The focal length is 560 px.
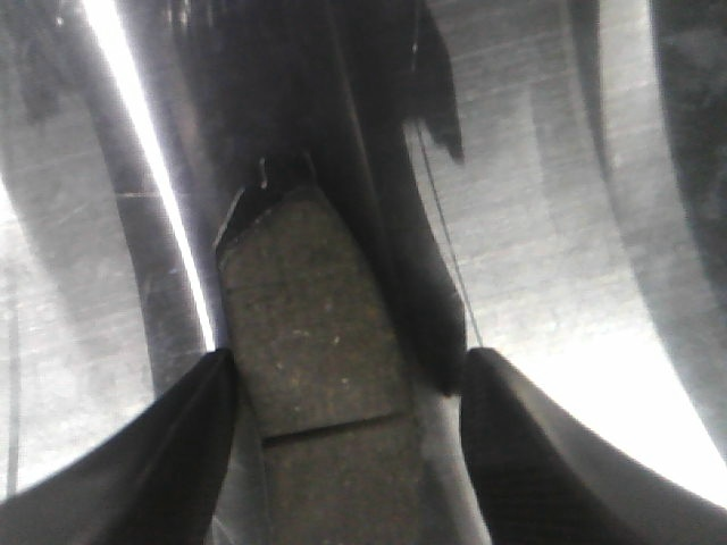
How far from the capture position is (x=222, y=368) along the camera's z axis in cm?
10.6

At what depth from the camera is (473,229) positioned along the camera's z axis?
135 millimetres

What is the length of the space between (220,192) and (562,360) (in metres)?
0.09

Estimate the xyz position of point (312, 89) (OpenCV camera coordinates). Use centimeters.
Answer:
(-0.8, -3.5, 12.3)

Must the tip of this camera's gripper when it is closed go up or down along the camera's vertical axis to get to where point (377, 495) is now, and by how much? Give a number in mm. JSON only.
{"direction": "down", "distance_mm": 22}

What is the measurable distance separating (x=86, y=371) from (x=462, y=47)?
0.376ft

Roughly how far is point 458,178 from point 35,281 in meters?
0.10

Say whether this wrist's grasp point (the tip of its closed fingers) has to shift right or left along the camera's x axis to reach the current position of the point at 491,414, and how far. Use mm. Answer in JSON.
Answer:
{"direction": "right", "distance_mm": 25}

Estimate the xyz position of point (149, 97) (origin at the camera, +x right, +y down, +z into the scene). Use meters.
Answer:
(-0.043, -0.033, 0.121)

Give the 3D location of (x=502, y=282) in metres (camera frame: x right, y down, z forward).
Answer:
(0.038, 0.008, 0.138)

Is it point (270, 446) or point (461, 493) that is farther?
point (461, 493)

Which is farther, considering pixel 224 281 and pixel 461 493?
pixel 461 493

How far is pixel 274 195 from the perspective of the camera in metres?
0.12

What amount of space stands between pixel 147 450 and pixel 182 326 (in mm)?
54

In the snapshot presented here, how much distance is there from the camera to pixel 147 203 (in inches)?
4.92

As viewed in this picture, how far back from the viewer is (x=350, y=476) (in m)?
0.12

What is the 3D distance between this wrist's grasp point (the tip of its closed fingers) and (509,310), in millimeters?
46

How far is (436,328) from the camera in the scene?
5.35 inches

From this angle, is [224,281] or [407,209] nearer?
[224,281]

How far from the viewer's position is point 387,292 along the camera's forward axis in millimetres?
130

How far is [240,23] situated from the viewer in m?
0.12

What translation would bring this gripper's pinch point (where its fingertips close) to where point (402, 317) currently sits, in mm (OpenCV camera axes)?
(12, -14, 12)

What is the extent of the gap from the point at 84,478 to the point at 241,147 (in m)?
0.07

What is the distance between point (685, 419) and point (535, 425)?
87mm

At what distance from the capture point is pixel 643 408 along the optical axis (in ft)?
0.48
